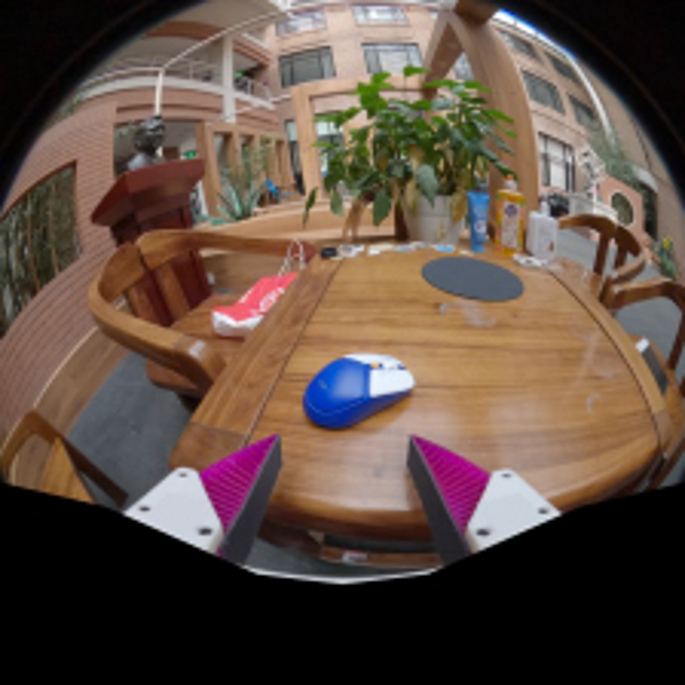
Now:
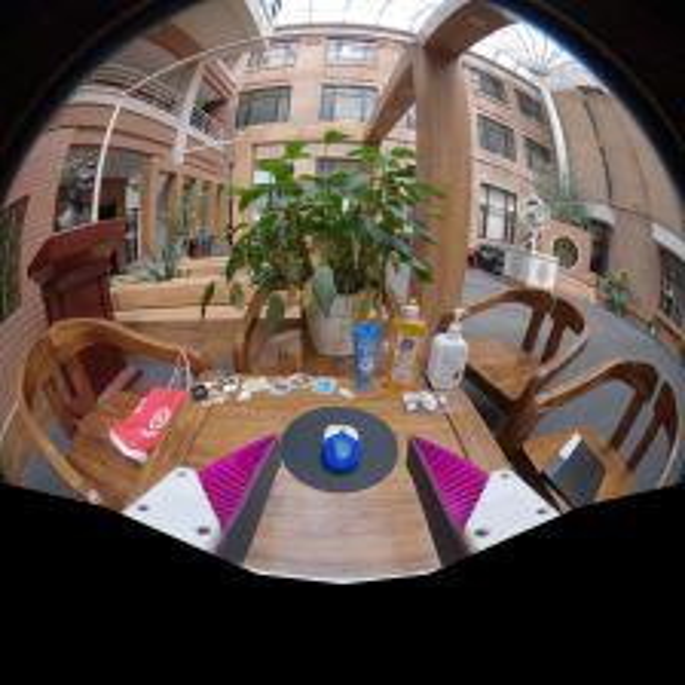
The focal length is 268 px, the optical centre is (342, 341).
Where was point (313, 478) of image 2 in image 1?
[460, 291]
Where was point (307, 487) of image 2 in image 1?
[457, 297]
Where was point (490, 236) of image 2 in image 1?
[554, 185]
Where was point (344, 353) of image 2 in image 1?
hidden
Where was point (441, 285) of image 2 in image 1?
hidden
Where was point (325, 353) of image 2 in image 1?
hidden
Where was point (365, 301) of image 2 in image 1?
[461, 200]
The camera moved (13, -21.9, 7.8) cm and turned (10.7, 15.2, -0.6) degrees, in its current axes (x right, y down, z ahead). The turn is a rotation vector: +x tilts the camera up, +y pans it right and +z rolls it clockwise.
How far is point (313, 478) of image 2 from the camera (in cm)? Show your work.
Same point in image 1: (460, 291)
Lens distortion: too large to triangulate
Depth by eye ≈ 38.9 cm
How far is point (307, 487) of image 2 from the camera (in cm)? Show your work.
Same point in image 1: (457, 297)
Lens distortion: too large to triangulate
Depth by eye ≈ 37.3 cm
